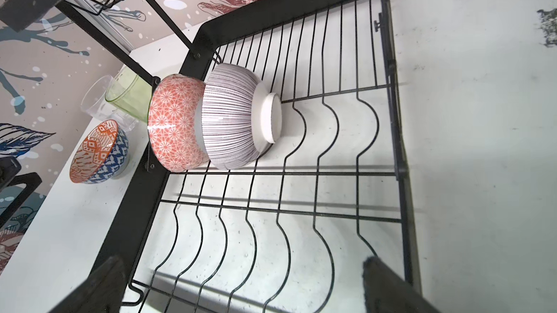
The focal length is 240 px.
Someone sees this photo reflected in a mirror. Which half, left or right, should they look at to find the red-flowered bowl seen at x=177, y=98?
right
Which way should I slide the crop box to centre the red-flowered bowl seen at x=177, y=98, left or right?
left
